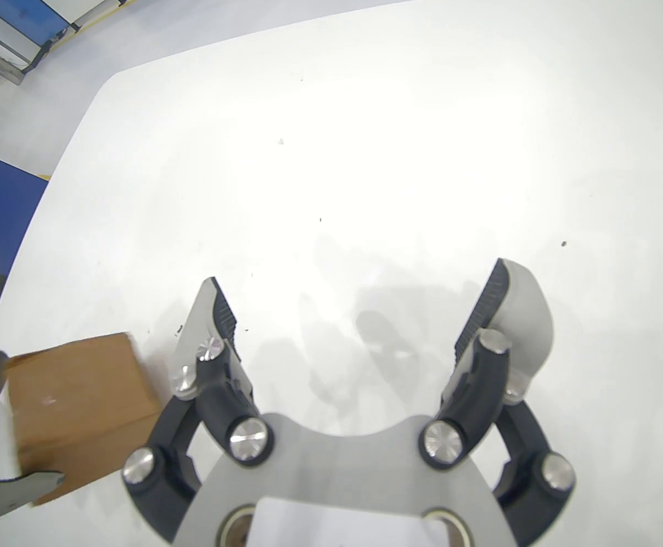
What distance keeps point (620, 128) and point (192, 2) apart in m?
3.242

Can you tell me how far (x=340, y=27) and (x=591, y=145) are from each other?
284 millimetres

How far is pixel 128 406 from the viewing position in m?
0.193

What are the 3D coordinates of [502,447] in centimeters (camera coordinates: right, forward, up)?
(9.8, 14.5, -9.9)

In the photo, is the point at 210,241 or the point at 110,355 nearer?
the point at 110,355

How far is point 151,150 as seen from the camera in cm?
35.3

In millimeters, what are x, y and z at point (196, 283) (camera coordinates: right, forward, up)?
(-130, 259, -9)

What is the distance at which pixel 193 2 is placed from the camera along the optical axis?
202.9 centimetres

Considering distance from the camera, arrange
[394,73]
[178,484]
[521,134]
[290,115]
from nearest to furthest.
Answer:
[178,484]
[521,134]
[394,73]
[290,115]

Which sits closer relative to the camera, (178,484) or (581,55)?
(178,484)

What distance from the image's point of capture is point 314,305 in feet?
0.682

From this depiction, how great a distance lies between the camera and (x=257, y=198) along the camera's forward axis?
25.8 cm

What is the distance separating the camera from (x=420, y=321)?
0.580 feet

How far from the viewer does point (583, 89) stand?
170mm

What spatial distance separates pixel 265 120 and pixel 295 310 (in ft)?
0.705

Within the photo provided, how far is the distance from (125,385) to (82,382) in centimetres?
2.9

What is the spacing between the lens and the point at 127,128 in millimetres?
400

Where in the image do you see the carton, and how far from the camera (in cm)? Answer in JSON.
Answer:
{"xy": [77, 401], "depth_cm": 17.8}
